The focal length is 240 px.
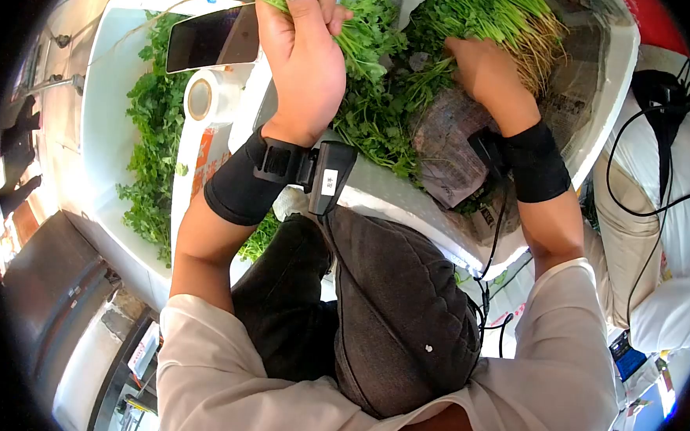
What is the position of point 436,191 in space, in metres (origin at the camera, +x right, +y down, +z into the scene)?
(0.156, -0.041, 0.388)

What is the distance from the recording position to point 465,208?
413 millimetres

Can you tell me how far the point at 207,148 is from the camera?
0.983 feet

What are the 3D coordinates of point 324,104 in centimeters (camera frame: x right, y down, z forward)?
(-1.7, -8.5, 17.1)

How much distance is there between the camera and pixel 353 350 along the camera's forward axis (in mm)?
173

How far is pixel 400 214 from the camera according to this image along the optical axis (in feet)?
0.924

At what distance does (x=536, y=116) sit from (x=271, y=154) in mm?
279

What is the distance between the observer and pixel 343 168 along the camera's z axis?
210mm

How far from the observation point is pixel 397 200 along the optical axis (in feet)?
1.000

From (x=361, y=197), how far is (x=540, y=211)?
21.9 cm

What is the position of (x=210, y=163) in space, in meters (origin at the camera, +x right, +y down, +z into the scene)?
(-0.214, -0.080, 0.330)

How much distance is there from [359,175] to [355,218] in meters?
0.078

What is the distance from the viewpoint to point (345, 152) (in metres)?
0.207

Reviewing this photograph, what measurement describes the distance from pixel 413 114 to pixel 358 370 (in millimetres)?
375

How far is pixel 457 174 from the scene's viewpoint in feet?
1.198

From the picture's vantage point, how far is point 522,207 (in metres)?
0.242
